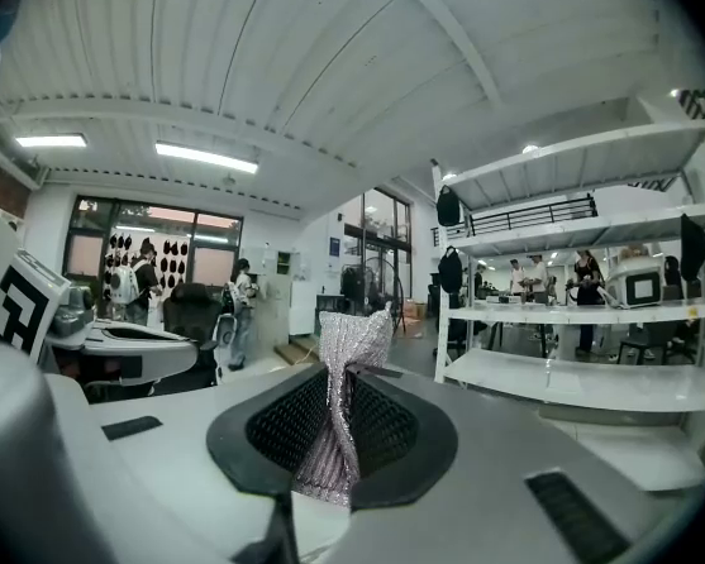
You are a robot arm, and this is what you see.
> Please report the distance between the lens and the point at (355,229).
approximately 481.7 cm
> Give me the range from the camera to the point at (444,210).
approximately 107.6 cm
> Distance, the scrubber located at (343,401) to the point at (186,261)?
approximately 399.3 cm
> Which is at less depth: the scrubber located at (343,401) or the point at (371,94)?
the scrubber located at (343,401)
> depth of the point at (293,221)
approximately 374.0 cm
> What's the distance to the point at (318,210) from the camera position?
approximately 343.0 cm
